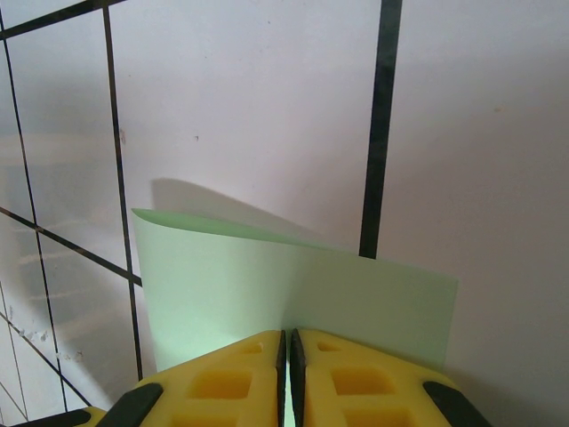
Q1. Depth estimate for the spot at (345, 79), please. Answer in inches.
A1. About 2.8 inches.

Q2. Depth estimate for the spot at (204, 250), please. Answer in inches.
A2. About 4.2 inches.

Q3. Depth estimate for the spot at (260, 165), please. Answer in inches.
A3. About 3.5 inches.

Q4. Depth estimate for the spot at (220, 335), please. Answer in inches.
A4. About 4.3 inches.

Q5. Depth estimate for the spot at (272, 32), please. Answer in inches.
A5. About 3.1 inches.

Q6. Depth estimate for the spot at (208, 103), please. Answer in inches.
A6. About 3.8 inches.

